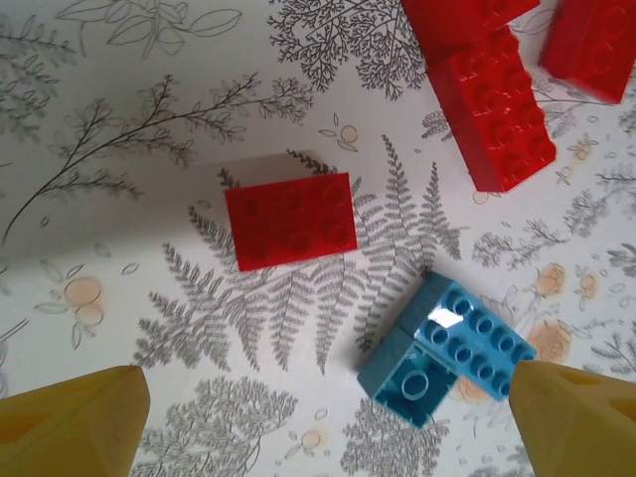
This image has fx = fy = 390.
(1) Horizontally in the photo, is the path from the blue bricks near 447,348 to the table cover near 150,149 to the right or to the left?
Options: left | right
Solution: left
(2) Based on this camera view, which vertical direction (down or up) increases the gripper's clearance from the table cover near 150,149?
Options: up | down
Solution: down
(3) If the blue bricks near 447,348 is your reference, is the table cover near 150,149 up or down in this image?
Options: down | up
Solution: up
